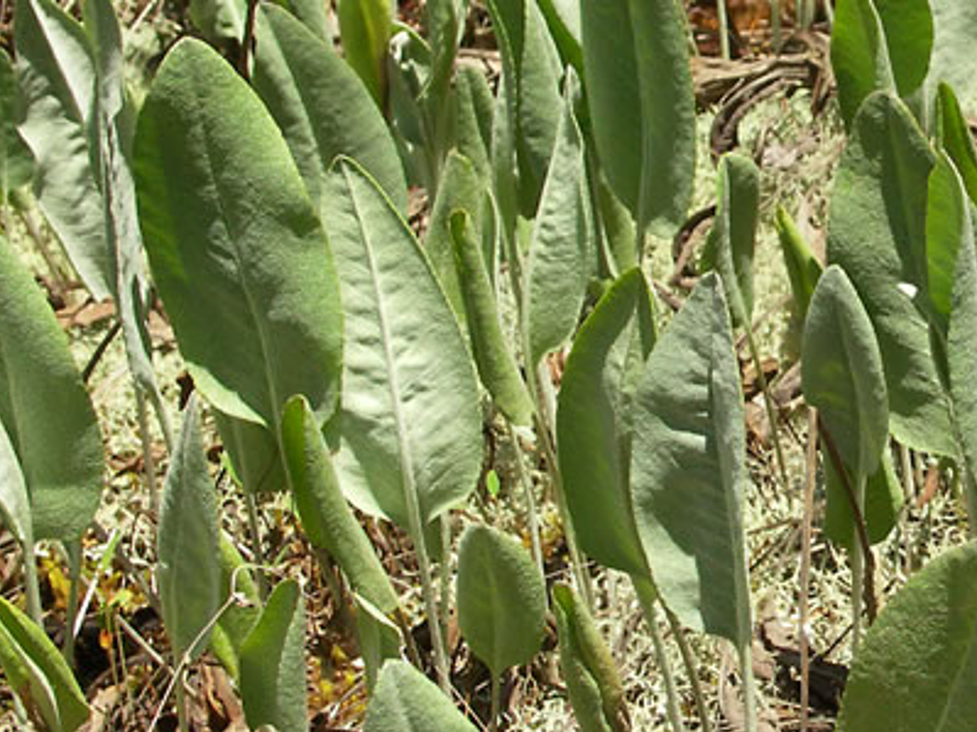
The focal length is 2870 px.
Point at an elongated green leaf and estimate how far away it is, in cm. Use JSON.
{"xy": [233, 246], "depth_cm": 65.8}
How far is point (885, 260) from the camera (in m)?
0.642
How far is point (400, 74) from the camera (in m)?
0.839
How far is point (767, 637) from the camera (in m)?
0.805
